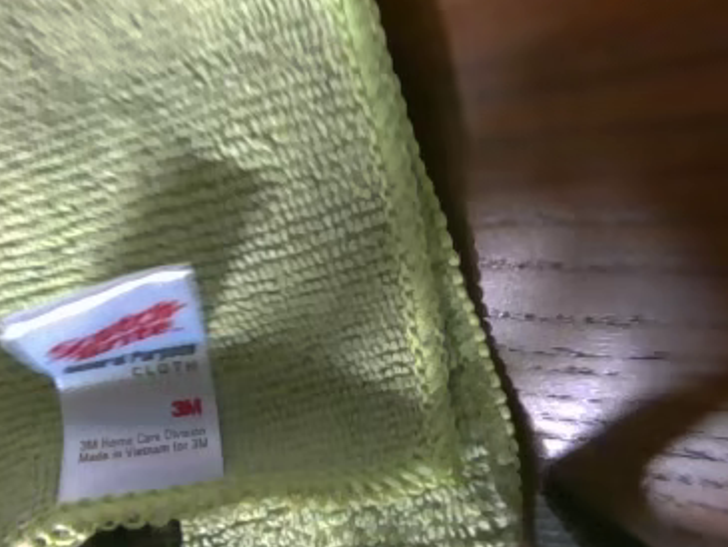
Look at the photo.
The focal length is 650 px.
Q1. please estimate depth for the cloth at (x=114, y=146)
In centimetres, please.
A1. 8.4 cm

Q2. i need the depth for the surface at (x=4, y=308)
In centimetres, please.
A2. 8.8 cm

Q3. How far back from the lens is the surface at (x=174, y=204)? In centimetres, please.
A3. 8.3 cm

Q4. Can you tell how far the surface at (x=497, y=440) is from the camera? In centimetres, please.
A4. 9.0 cm

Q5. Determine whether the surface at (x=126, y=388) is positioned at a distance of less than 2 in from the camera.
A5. no

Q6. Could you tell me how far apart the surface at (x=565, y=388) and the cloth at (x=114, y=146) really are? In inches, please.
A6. 2.7 in

